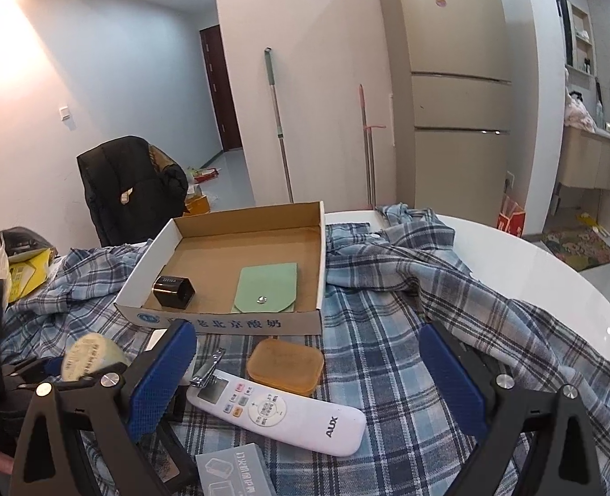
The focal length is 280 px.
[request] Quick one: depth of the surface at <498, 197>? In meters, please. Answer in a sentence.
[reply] Seen from the camera, the surface at <498, 197> lies at a depth of 1.170 m.
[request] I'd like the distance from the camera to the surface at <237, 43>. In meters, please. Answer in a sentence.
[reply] In camera coordinates, the surface at <237, 43> has a depth of 1.259 m.
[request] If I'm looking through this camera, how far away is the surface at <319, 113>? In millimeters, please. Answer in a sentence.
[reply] The camera is separated from the surface at <319, 113> by 1479 mm.
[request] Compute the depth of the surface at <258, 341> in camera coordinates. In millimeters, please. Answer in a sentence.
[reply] The estimated depth of the surface at <258, 341> from the camera is 255 mm.
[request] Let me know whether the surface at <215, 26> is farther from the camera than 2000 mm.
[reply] yes
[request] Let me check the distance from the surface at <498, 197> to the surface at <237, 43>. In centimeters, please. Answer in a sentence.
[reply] The distance from the surface at <498, 197> to the surface at <237, 43> is 171.3 cm.
